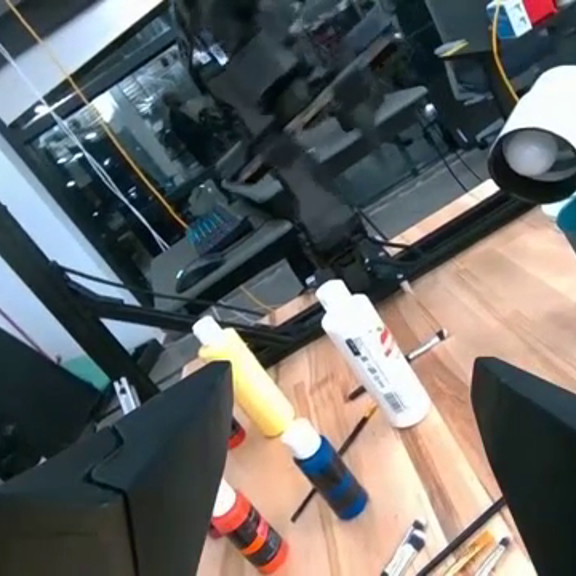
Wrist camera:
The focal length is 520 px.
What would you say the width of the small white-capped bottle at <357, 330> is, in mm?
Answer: 50 millimetres
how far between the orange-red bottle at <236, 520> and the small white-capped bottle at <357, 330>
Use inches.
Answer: 7.5 inches
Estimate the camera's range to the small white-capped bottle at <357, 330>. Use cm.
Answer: 46.5 centimetres
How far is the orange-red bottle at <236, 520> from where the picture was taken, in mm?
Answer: 431 millimetres
